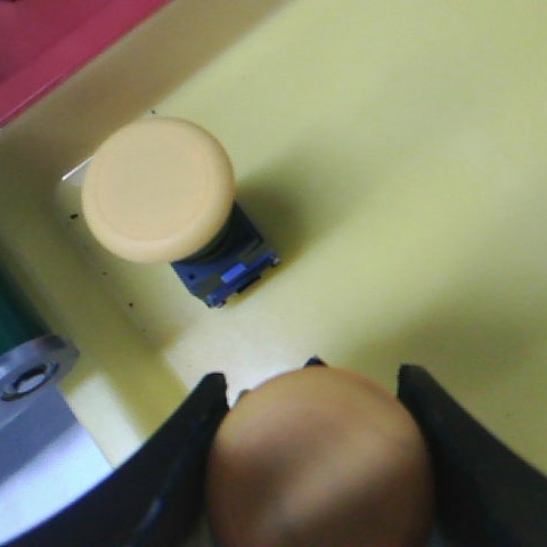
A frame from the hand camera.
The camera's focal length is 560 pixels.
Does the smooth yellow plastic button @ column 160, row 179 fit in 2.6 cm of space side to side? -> no
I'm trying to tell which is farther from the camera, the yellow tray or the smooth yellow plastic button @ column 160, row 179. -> the yellow tray
